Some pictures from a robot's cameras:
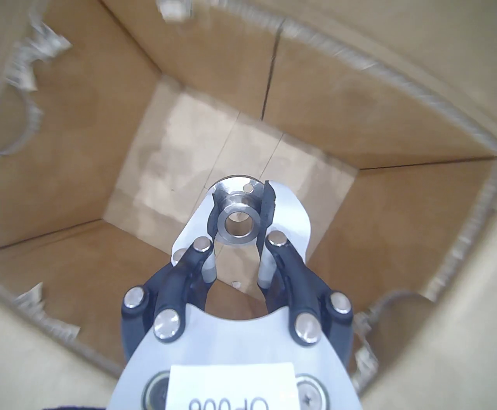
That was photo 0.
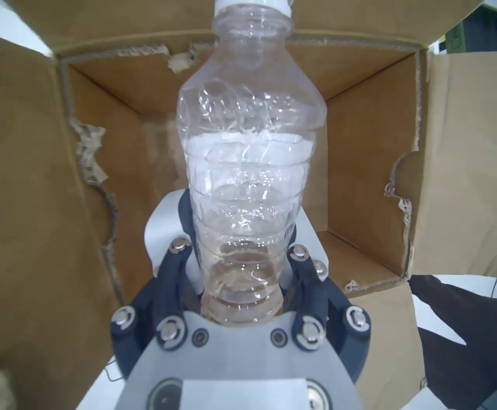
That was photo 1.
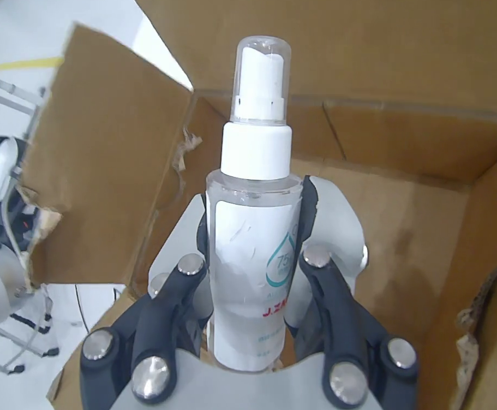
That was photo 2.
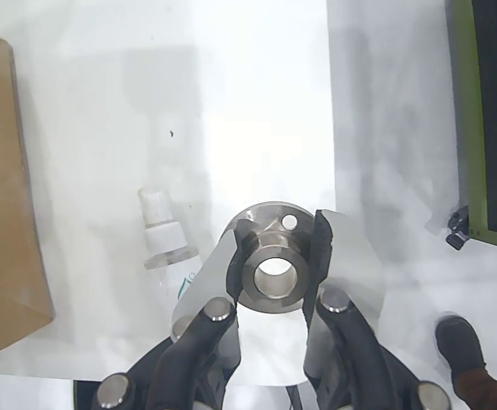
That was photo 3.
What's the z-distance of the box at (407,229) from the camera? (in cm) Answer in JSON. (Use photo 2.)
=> {"value_cm": 30.0}
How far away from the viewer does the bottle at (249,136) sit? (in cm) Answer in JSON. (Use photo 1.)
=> {"value_cm": 7.2}
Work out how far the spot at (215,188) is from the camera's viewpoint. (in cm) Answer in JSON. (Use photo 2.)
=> {"value_cm": 10.5}
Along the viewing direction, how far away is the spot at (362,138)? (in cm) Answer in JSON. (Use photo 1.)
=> {"value_cm": 23.7}
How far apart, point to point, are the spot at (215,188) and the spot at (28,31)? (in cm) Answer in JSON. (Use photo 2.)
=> {"value_cm": 382.9}
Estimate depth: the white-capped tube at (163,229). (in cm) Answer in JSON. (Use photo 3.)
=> {"value_cm": 23.0}
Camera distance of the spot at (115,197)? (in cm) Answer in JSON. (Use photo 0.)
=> {"value_cm": 26.0}
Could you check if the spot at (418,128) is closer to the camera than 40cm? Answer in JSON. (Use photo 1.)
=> {"value": true}
